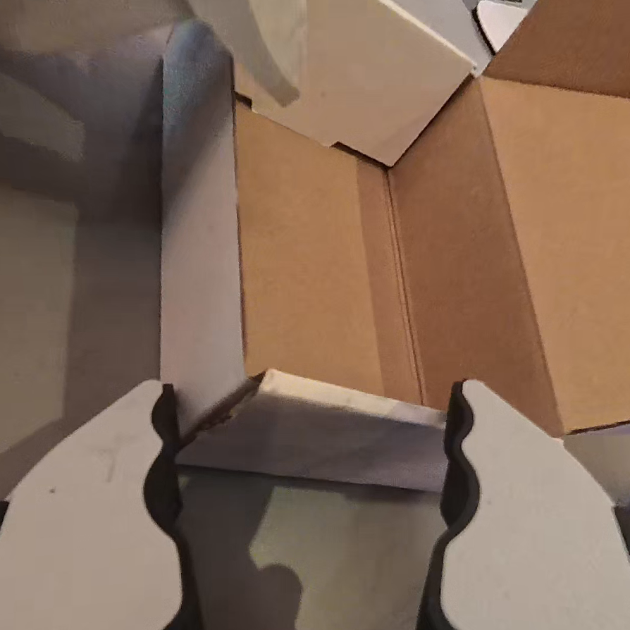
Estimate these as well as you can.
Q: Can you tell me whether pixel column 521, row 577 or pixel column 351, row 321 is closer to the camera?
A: Pixel column 521, row 577
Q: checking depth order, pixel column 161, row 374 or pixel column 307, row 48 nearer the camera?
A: Pixel column 161, row 374
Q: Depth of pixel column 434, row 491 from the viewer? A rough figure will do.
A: 19 centimeters
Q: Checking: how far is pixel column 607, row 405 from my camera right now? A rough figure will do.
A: 17 centimeters
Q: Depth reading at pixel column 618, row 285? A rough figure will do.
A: 20 centimeters
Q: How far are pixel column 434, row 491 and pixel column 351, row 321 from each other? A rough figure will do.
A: 7 centimeters
